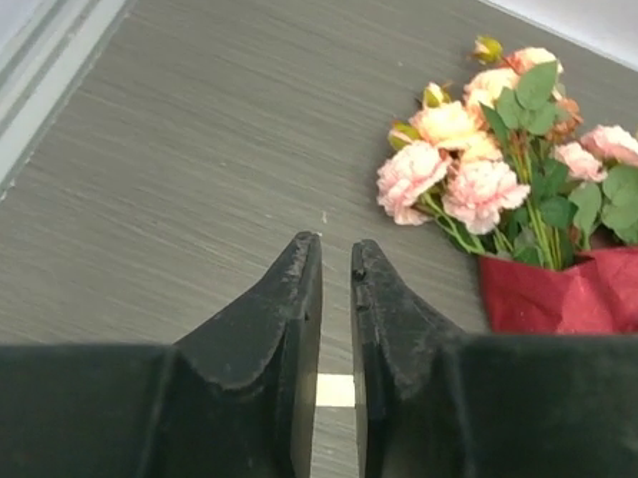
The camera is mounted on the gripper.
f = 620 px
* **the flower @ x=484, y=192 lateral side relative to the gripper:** right
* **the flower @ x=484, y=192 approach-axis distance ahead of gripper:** 24.3 centimeters
